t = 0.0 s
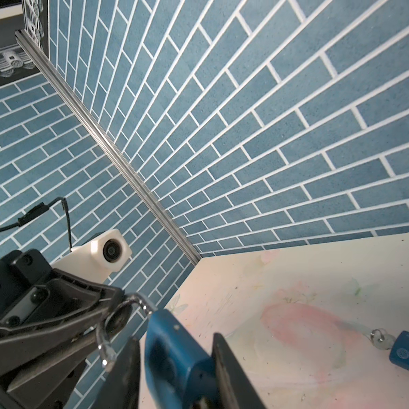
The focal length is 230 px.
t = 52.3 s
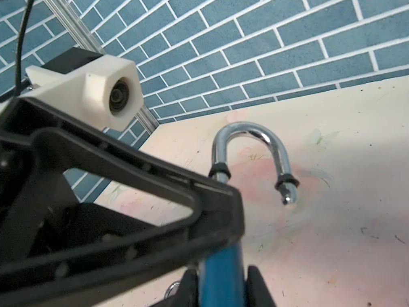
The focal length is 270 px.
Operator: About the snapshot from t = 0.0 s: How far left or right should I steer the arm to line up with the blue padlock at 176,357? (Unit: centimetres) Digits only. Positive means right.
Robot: 0.2
